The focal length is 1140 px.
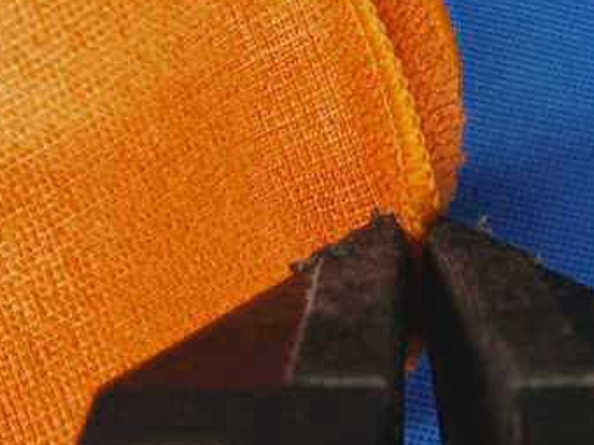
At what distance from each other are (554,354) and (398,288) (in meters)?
0.028

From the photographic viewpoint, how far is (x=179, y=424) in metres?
0.081

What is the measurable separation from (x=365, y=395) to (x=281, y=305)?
0.077ft

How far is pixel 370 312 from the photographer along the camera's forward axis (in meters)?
0.106

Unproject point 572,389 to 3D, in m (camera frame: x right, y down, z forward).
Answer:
(0.021, 0.013, 0.085)

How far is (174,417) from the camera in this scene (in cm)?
8.2

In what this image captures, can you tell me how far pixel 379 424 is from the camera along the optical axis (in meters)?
0.083

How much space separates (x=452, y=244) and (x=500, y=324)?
30 millimetres

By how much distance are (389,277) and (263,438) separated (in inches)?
1.61

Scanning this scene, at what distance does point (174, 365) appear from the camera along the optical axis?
9.2 cm

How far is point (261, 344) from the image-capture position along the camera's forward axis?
0.097 meters

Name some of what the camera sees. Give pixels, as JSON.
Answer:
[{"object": "towel", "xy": [70, 104]}]

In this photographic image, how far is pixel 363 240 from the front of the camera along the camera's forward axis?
133mm

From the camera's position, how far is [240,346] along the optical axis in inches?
3.79

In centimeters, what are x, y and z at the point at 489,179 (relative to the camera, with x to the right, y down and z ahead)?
(3.5, -0.8, 20.7)
